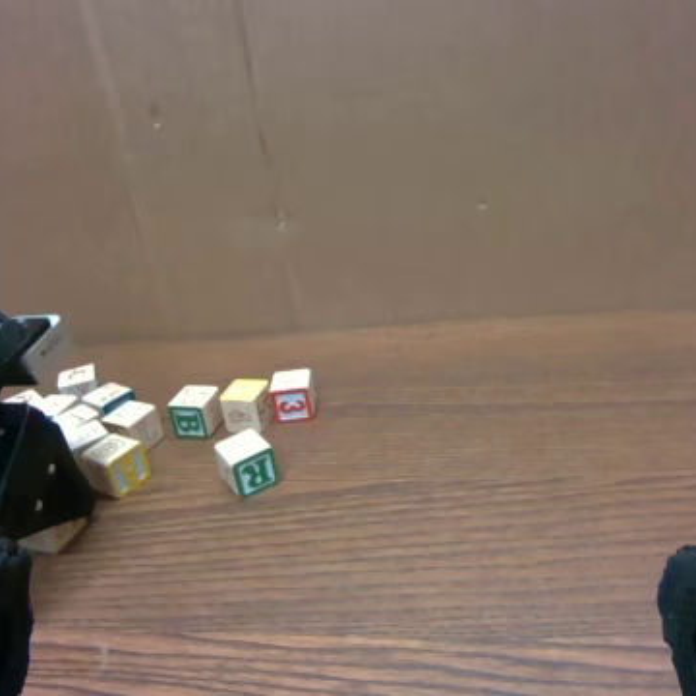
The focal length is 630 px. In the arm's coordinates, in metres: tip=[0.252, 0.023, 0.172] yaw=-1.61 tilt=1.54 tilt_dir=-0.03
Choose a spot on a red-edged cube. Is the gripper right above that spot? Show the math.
Red-edged cube: at (292, 387)
Spot straight below the gripper: below the image
Offset right in the image ≈ -0.078 m
Offset up in the image ≈ 0.348 m
Image right, in the arm's axes = (cos(yaw), sin(yaw)) = (cos(-1.61), sin(-1.61)) = (-0.039, -0.999)
Image up, in the arm's axes = (-sin(yaw), cos(yaw)) = (0.999, -0.039)
Move = offset right · image right + offset up · image up = -0.078 · (-0.039, -0.999) + 0.348 · (0.999, -0.039) = (0.351, 0.064) m
Target = tip + move = (0.252, 0.023) + (0.351, 0.064) = (0.603, 0.087) m
Distance to move = √(0.351² + 0.064²) = 0.357 m
Lined up (within 0.02 m)? 0.357 ≥ 0.02, so no
